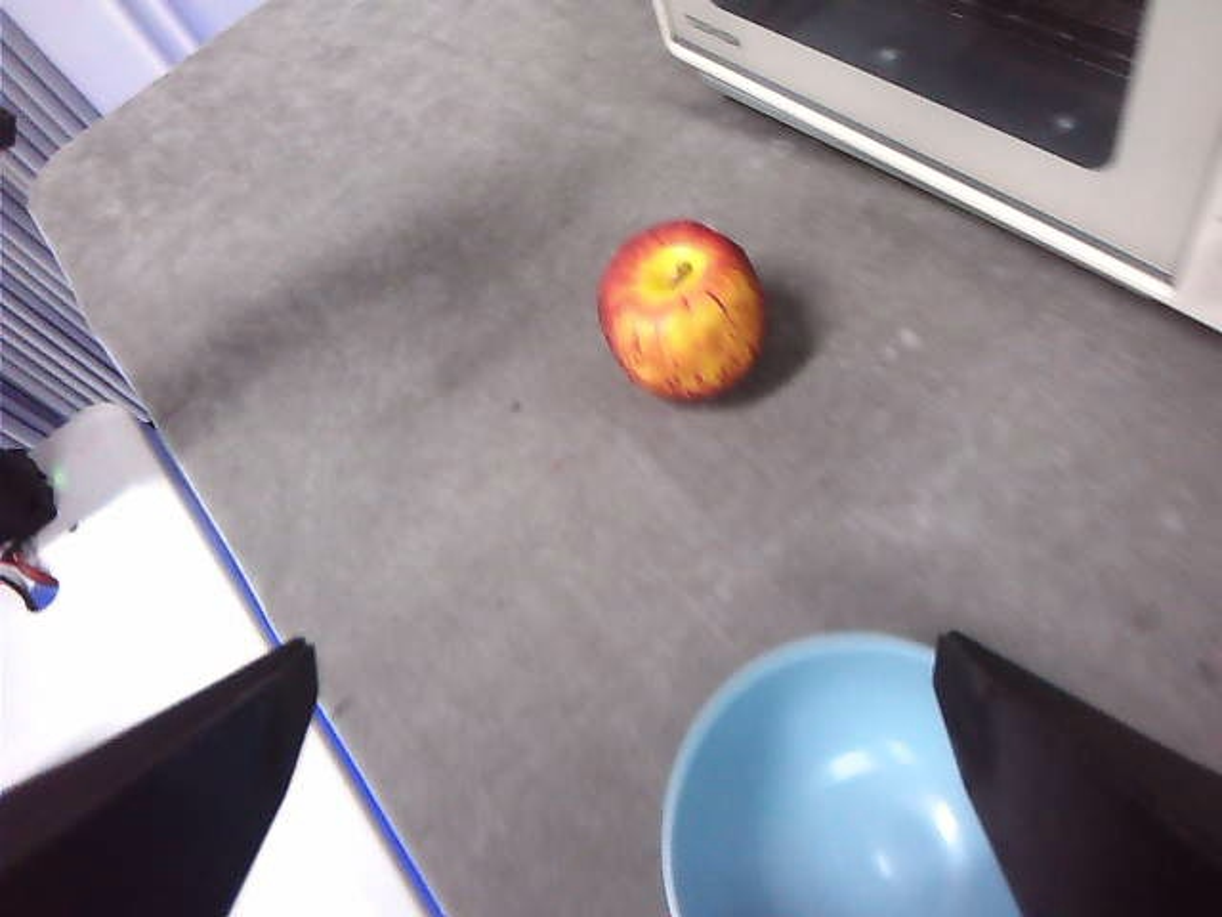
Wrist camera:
### How far should the jaws open to grab the apple seen at <680, 297>, in centimeters? Answer in a sentence.
That'd be about 7 cm.

### How far does the apple seen at <680, 297> sit from the blue bowl seen at <816, 797>, in centimeters? Tell me briefly.
About 20 cm.

